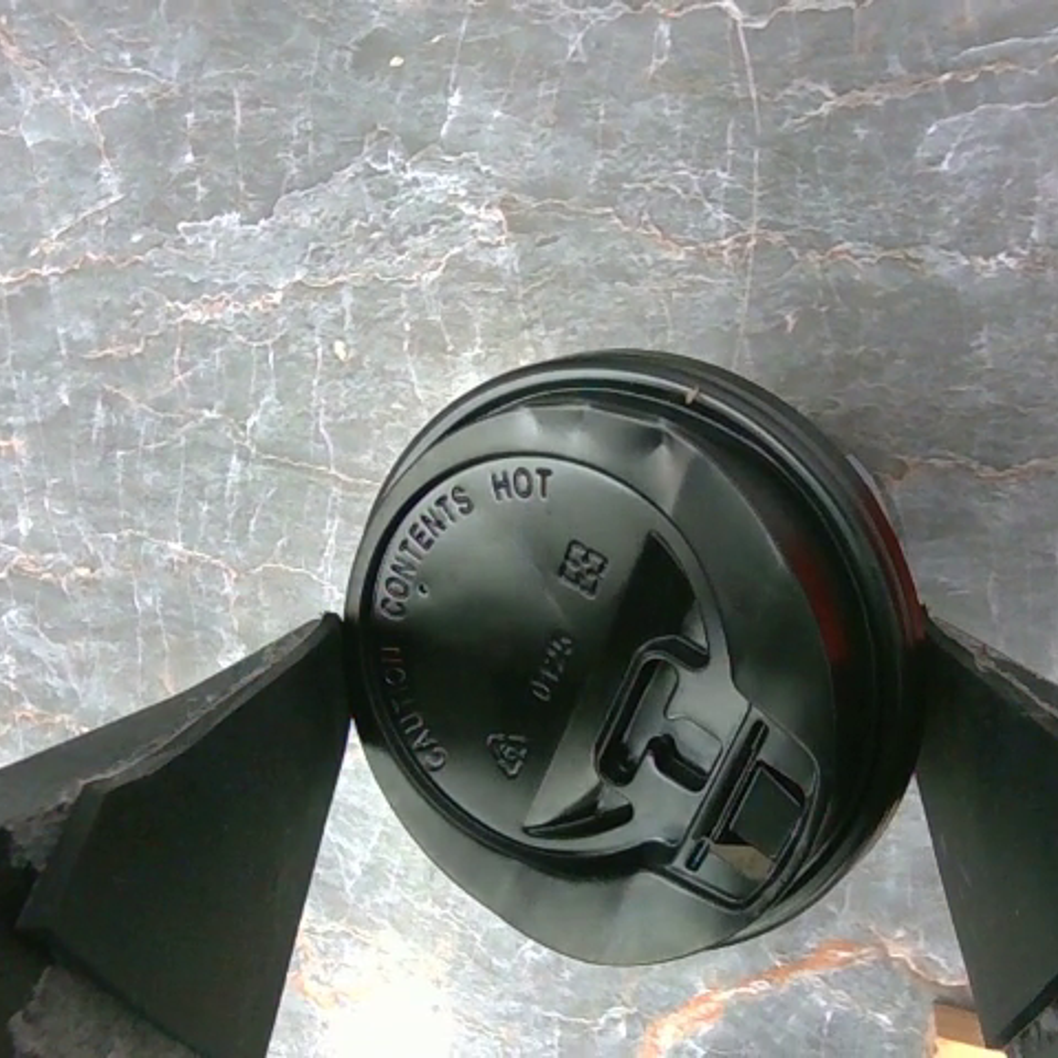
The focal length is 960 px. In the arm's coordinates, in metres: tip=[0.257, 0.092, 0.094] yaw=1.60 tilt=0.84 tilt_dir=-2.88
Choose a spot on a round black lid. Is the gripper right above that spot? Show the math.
Round black lid: pixel (635, 622)
Where the gripper would land: (624, 639)
Offset right in the picture ≈ 0.007 m
Offset up in the picture ≈ 0.007 m
Picture right, in the arm's axes = (cos(yaw), sin(yaw)) = (cos(1.60), sin(1.60)) = (-0.029, 1.000)
Picture up, in the arm's axes = (-sin(yaw), cos(yaw)) = (-1.000, -0.029)
Move = offset right * picture right + offset up * picture up = 0.007 * (-0.029, 1.000) + 0.007 * (-1.000, -0.029) = (-0.007, 0.007) m
New position = tip + move = (0.257, 0.092) + (-0.007, 0.007) = (0.250, 0.099) m
Length of the move = sqrt((-0.007)^2 + 0.007^2) = 0.010 m
Lined up (within 0.02 m)? 0.010 < 0.02, so yes
